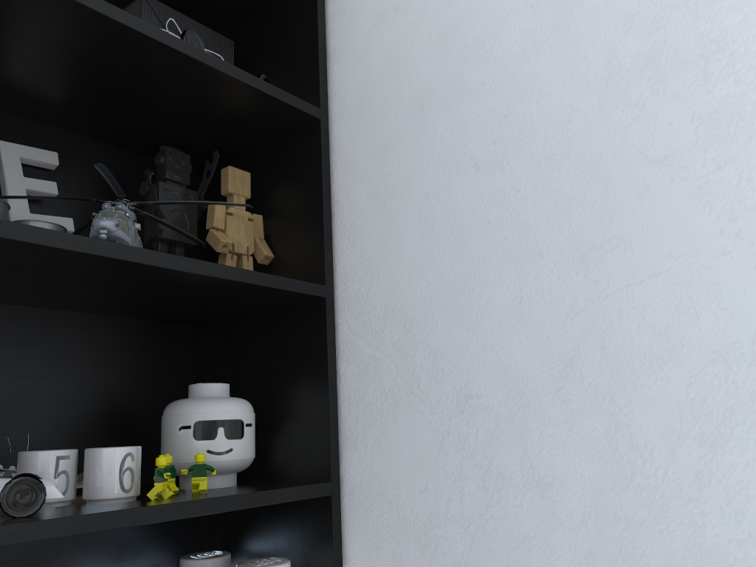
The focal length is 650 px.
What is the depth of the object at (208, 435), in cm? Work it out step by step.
Edges: (208, 383), (208, 489)
Physical size ≈ 16.4 cm
Apparent size = 489 − 383 = 106 px
Distance from the camera = focal length × physical size / apparent size = 650 × 16.4 / 106 = 100.6 cm
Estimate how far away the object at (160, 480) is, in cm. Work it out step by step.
Edges: (163, 454), (163, 499)
Physical size ≈ 5.6 cm
Apparent size = 499 − 454 = 45 px
Distance from the camera = focal length × physical size / apparent size = 650 × 5.6 / 45 = 80.9 cm
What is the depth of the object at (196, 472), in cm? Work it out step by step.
Edges: (199, 452), (205, 492)
Physical size ≈ 5.6 cm
Apparent size = √((205 − 199)² + (492 − 452)²) = 40 px
Distance from the camera = focal length × physical size / apparent size = 650 × 5.6 / 40 = 91.0 cm
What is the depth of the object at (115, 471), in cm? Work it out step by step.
Edges: (83, 474), (140, 474)
Physical size ≈ 7.3 cm
Apparent size = 140 − 83 = 57 px
Distance from the camera = focal length × physical size / apparent size = 650 × 7.3 / 57 = 83.2 cm
